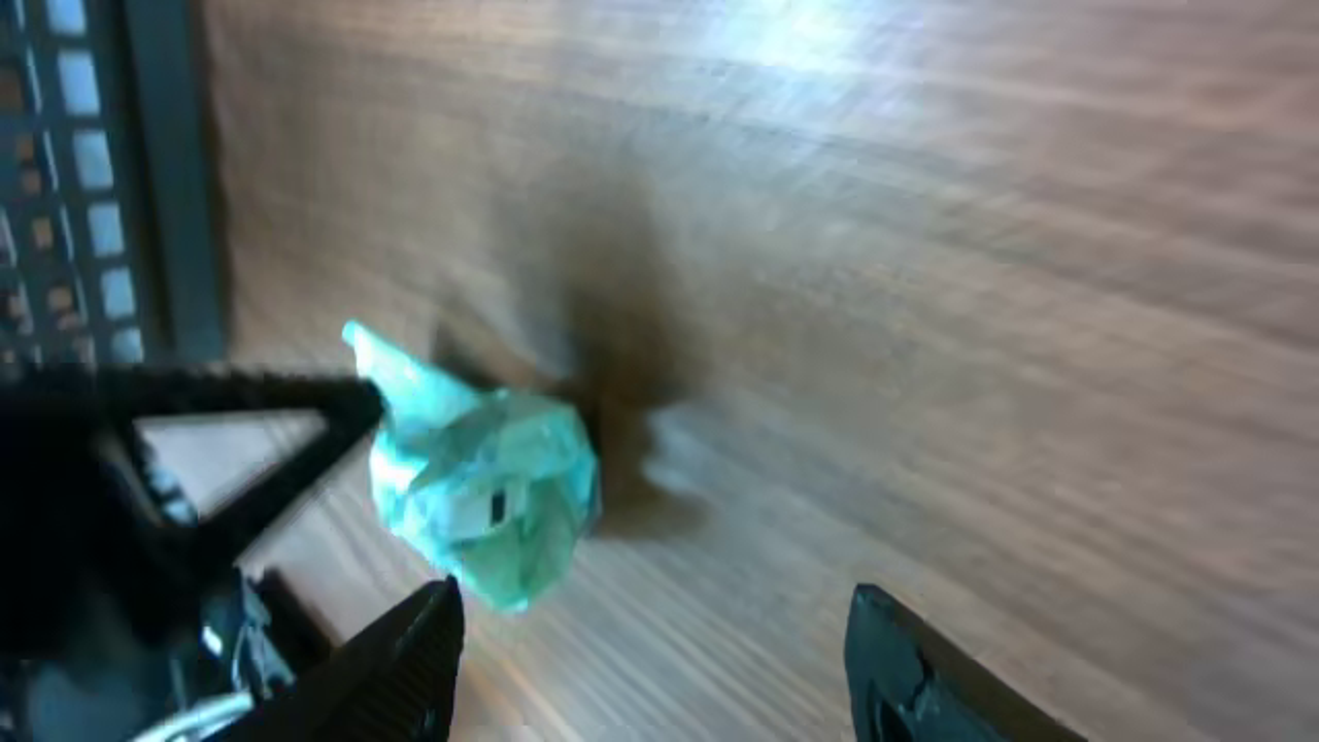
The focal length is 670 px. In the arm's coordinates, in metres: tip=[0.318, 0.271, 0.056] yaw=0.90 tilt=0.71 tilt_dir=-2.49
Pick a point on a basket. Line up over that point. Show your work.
Basket: at (124, 143)
Where the gripper would land: (856, 468)
Gap right in the image ≈ -0.389 m
Gap up in the image ≈ 0.080 m
Image right, in the arm's axes = (cos(yaw), sin(yaw)) = (cos(0.90), sin(0.90)) = (0.622, 0.783)
Image up, in the arm's axes = (-sin(yaw), cos(yaw)) = (-0.783, 0.622)
Move = gap right × image right + gap up × image up = -0.389 × (0.622, 0.783) + 0.080 × (-0.783, 0.622) = (-0.305, -0.255) m
Goal = tip + move = (0.318, 0.271) + (-0.305, -0.255) = (0.013, 0.016) m
Length of the move = √((-0.305)² + (-0.255)²) = 0.398 m
Already lined up (within 0.02 m)? 0.398 ≥ 0.02, so no
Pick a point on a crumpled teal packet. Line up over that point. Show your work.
Crumpled teal packet: at (489, 495)
Where the gripper would land: (856, 468)
Gap right in the image ≈ -0.097 m
Gap up in the image ≈ -0.029 m
Image right, in the arm's axes = (cos(yaw), sin(yaw)) = (cos(0.90), sin(0.90)) = (0.622, 0.783)
Image up, in the arm's axes = (-sin(yaw), cos(yaw)) = (-0.783, 0.622)
Move = gap right × image right + gap up × image up = -0.097 × (0.622, 0.783) + (-0.029) × (-0.783, 0.622) = (-0.038, -0.094) m
Goal = tip + move = (0.318, 0.271) + (-0.038, -0.094) = (0.280, 0.177) m
Length of the move = √((-0.038)² + (-0.094)²) = 0.101 m
Already lined up (within 0.02 m)? 0.101 ≥ 0.02, so no
